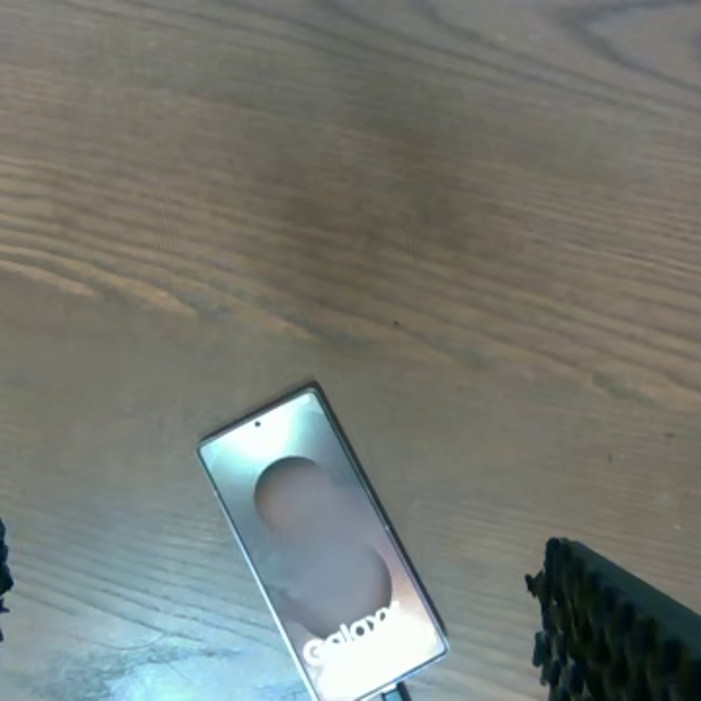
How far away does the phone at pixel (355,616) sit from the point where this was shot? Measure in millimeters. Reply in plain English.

From the viewpoint of this photo, the phone is 351 mm away.

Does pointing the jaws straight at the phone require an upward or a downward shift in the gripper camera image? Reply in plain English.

In the gripper's camera frame, the direction toward the phone is down.

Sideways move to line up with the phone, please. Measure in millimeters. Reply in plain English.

Measured left/right from the fingertips, the phone sits 39 mm to the right.

